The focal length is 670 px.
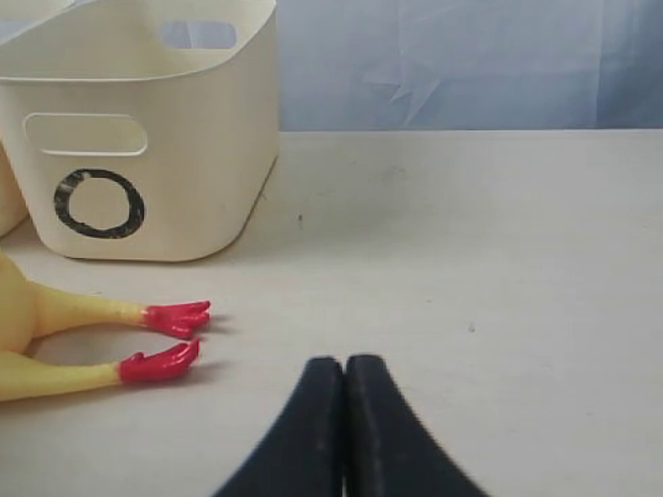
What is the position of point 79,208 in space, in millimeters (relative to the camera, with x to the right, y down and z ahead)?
(-175, -28, 470)

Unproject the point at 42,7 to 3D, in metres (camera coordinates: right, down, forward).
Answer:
(-0.273, -0.229, 0.638)

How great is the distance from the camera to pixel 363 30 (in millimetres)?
740

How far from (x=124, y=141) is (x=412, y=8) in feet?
1.311

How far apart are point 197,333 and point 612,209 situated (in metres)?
0.339

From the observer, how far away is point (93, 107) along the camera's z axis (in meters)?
0.415

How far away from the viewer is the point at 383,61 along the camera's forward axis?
2.481 feet

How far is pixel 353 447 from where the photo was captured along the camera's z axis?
92 millimetres

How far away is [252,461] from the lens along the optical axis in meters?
0.084

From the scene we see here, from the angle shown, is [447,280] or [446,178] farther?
[446,178]

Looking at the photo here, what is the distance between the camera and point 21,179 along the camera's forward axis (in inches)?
18.52

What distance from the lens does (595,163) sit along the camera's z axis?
23.91 inches

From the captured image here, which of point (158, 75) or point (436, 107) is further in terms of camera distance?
point (436, 107)

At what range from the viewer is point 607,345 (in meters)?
0.402

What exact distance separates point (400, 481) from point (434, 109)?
736 mm

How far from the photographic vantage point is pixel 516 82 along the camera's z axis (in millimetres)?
749

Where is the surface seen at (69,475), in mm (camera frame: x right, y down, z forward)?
(-129, 112, 340)

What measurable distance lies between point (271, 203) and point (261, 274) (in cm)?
10.6

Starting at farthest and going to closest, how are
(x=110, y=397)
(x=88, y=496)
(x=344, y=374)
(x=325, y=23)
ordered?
(x=325, y=23) > (x=110, y=397) > (x=88, y=496) > (x=344, y=374)

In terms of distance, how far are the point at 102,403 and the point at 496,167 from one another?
393mm

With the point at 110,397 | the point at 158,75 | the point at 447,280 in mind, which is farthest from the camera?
the point at 158,75

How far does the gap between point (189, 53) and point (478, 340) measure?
15.86 inches

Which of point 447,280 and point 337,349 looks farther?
point 447,280
